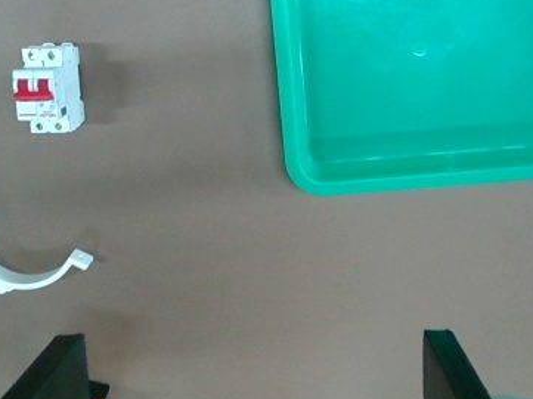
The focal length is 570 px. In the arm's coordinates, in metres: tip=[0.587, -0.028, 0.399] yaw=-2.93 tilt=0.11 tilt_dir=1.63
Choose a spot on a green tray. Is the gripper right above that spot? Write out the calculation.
Green tray: at (458, 31)
Spot straight below the gripper: (283, 105)
Offset right in the picture ≈ 0.168 m
Offset up in the picture ≈ 0.066 m
Picture right, in the arm's axes = (cos(yaw), sin(yaw)) = (cos(-2.93), sin(-2.93)) = (-0.978, -0.210)
Picture up, in the arm's axes = (-sin(yaw), cos(yaw)) = (0.210, -0.978)
Move = offset right × picture right + offset up × picture up = 0.168 × (-0.978, -0.210) + 0.066 × (0.210, -0.978) = (-0.150, -0.100) m
Target = tip + move = (0.587, -0.028) + (-0.150, -0.100) = (0.437, -0.128) m
Length of the move = √((-0.150)² + (-0.100)²) = 0.180 m
Lined up (within 0.02 m)? 0.180 ≥ 0.02, so no
